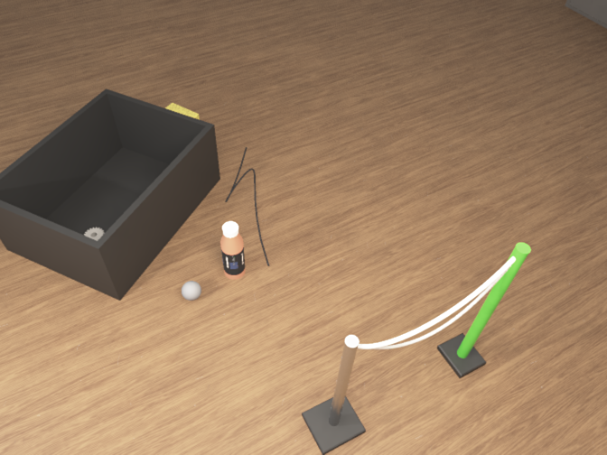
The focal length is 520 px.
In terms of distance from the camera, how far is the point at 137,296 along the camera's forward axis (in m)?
1.06

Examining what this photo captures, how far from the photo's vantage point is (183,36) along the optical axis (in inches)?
68.32

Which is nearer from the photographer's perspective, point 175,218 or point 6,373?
point 6,373

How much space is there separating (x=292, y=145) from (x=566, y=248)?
718 millimetres

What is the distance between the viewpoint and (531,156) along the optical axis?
1400 millimetres

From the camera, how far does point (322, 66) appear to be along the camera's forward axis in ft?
5.41

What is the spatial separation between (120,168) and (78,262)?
0.37 meters

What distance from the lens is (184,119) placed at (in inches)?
46.28

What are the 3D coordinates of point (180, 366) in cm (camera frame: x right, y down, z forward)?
(-23.0, 25.9, 96.4)

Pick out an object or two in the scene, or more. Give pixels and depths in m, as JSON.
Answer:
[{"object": "ball", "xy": [191, 291], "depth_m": 1.031}, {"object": "bottle", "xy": [232, 251], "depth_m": 1.024}]

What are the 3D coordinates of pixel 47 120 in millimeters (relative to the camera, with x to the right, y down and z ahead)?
(-704, -294, 1418)

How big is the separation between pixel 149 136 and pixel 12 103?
500 mm

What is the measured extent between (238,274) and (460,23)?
1.35m

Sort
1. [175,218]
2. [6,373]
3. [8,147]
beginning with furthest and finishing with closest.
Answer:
[8,147]
[175,218]
[6,373]

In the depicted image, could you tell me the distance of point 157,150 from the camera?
4.259 feet

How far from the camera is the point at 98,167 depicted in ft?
4.23

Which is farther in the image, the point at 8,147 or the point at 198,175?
the point at 8,147

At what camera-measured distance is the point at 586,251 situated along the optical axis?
3.897ft
